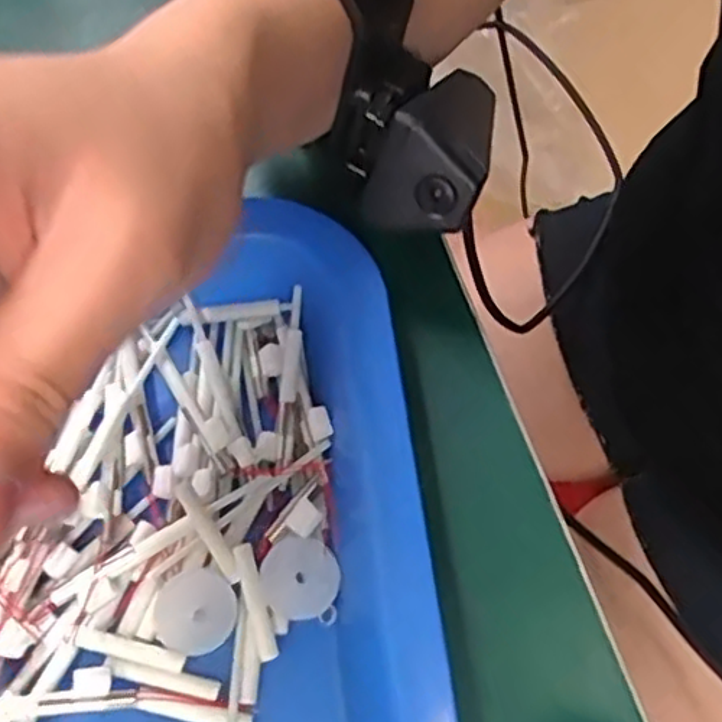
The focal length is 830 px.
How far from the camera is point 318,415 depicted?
0.236 meters

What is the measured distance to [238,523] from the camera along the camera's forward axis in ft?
0.747

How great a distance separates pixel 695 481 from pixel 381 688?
0.982 feet

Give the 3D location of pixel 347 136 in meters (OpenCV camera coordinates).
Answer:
(-0.004, -0.065, 0.240)

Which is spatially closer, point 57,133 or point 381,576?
point 57,133

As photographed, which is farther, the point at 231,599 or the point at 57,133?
the point at 231,599

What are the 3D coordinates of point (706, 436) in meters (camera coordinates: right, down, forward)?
(0.178, 0.039, 0.426)

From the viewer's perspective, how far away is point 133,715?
211 mm

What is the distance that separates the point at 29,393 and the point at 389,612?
0.416 ft

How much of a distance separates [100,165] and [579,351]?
40.5cm

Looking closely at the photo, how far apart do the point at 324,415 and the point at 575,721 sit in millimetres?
108

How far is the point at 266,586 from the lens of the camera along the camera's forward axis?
0.222 m

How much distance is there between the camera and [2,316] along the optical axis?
0.132 metres

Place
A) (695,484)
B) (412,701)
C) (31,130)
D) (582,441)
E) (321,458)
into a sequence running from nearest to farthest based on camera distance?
(31,130), (412,701), (321,458), (695,484), (582,441)

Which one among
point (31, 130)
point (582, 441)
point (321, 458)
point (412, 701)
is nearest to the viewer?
point (31, 130)

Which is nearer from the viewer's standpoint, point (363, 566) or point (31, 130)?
point (31, 130)

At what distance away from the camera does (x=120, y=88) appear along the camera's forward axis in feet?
0.487

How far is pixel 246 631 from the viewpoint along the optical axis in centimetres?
21.8

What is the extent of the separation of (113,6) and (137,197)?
0.225 meters

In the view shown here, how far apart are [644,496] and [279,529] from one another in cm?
33.1

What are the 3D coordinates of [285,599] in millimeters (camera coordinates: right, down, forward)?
(-20, 64, 221)

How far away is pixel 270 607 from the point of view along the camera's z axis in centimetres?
22.1

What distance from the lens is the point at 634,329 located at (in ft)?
1.422
